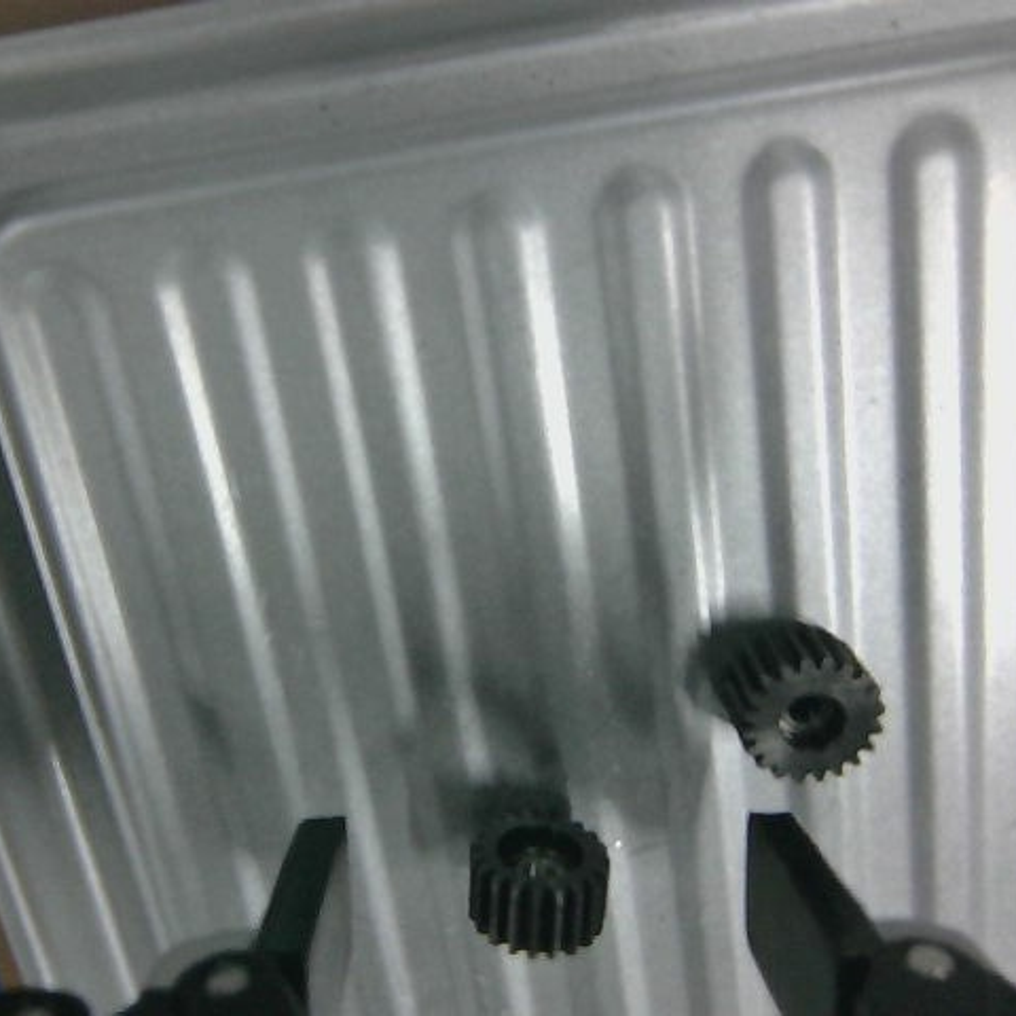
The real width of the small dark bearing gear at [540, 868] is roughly 2.0 centimetres.
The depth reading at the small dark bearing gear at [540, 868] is 15.0 centimetres.
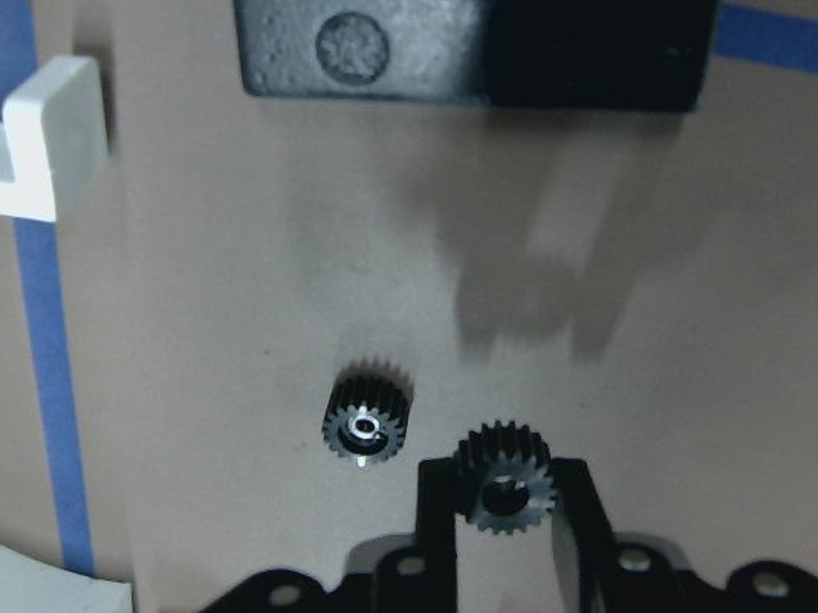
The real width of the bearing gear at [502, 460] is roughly 1.8 centimetres.
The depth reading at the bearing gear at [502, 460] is 14.5 centimetres.
